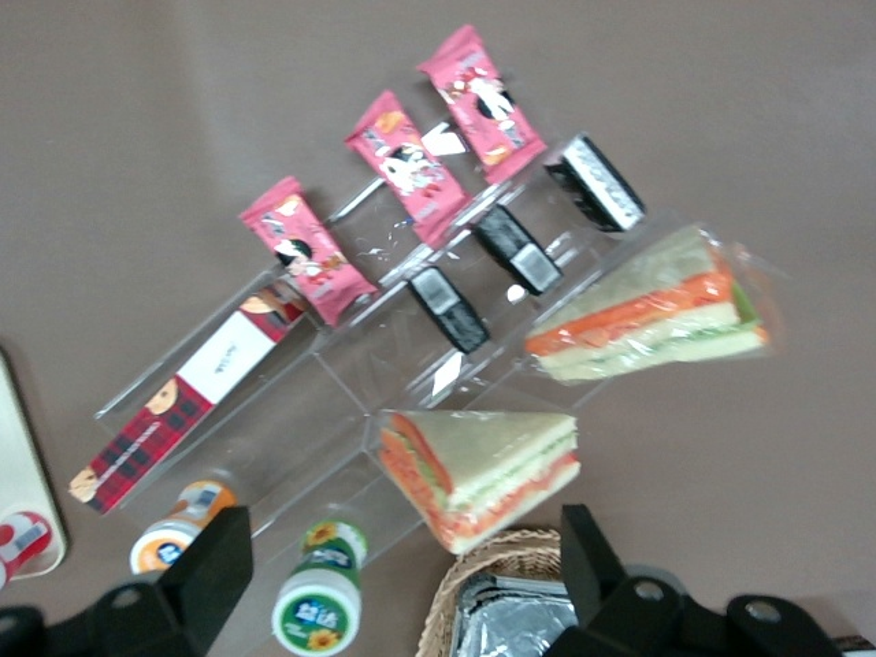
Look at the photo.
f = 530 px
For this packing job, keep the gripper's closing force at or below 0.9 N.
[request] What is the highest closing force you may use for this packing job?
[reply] The highest closing force allowed is 0.9 N.
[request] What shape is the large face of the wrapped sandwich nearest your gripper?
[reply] Triangular
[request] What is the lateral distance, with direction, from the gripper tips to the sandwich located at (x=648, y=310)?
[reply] 13.0 cm right
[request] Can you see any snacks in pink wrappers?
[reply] Yes
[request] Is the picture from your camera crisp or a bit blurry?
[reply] The picture is a bit blurry, with small print on the packaging hard to read.
